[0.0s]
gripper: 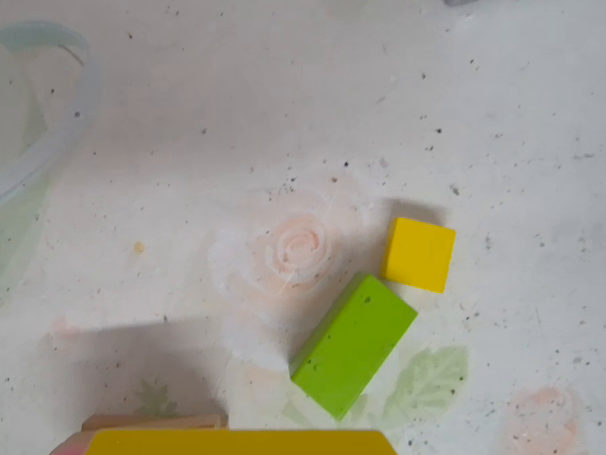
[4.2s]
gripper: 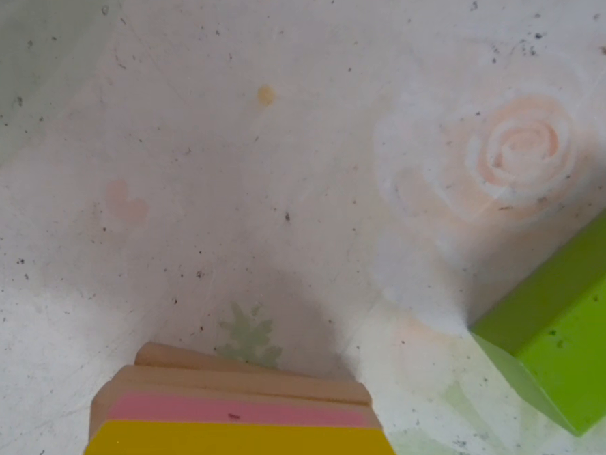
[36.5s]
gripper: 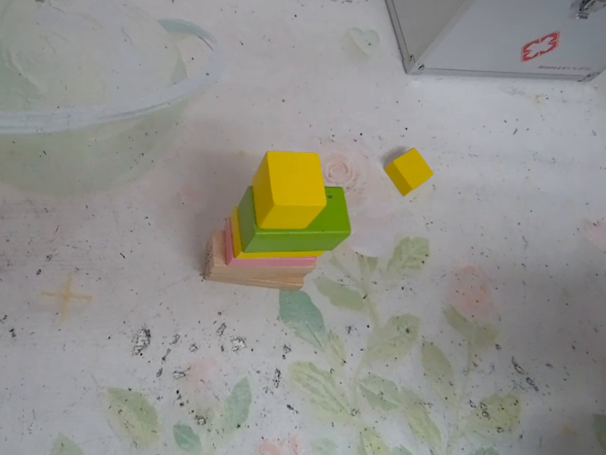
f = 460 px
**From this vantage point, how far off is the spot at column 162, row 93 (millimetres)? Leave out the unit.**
386

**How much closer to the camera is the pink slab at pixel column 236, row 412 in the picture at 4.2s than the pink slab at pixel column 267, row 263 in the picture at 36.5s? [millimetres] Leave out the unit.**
206

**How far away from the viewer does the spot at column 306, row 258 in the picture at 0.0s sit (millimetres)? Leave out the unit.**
249

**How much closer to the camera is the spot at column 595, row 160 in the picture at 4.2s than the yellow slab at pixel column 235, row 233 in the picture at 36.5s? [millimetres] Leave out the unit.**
123

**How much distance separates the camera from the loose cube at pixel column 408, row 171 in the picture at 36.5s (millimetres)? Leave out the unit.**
432

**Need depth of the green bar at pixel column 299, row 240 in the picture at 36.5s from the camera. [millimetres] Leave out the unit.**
277

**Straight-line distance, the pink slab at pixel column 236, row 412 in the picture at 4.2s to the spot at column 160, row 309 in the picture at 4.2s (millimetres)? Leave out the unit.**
64

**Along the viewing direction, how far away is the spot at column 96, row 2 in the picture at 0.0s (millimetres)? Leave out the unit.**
251

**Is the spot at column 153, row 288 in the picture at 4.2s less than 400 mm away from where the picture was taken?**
Yes

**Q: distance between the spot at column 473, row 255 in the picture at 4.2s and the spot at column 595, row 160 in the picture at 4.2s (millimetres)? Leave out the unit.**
49

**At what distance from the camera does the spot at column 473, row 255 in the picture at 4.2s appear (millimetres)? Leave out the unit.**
165

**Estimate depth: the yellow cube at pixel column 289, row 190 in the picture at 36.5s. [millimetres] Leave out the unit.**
239

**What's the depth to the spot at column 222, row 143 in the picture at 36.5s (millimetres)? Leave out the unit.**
390

